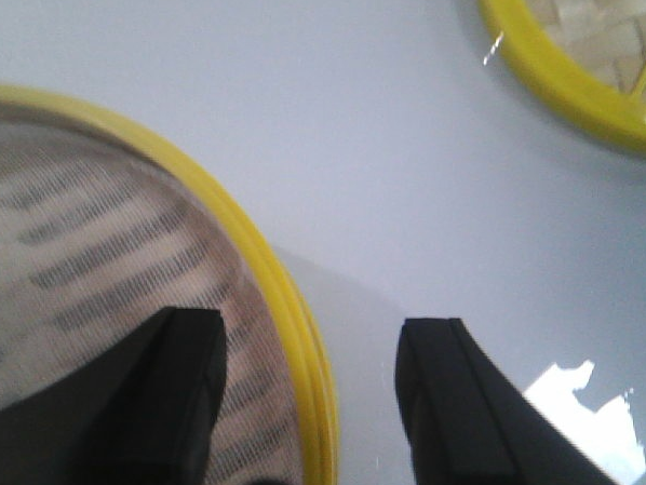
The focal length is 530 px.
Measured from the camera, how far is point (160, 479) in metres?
0.071

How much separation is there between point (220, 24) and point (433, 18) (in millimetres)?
119

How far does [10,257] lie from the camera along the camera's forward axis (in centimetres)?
23.1

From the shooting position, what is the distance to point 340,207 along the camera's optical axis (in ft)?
0.893

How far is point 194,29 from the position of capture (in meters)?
0.296

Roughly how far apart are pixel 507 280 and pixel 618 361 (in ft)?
0.199

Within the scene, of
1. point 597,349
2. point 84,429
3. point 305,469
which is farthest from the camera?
point 597,349

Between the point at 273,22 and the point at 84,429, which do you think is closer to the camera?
the point at 84,429

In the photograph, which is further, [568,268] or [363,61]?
[363,61]

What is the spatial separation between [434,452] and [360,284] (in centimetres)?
18.0

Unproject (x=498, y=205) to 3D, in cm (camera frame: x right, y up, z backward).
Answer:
(8.9, 1.9, -27.0)

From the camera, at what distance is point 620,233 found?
0.869ft

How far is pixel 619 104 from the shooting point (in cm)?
25.8

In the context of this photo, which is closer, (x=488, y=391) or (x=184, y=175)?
(x=488, y=391)

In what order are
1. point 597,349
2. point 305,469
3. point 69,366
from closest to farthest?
point 305,469 < point 69,366 < point 597,349

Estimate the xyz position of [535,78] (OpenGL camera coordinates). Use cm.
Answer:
(10.7, 8.3, -26.7)

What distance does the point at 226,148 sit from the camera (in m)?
0.281

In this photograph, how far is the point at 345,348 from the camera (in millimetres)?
257

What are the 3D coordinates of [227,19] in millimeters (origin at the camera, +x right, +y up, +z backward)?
(-54, 126, -296)

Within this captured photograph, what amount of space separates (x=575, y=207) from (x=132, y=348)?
0.239 m

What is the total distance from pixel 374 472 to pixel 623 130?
0.660 ft

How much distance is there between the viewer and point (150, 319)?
10.5 centimetres

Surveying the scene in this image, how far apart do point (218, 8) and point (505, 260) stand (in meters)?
0.209
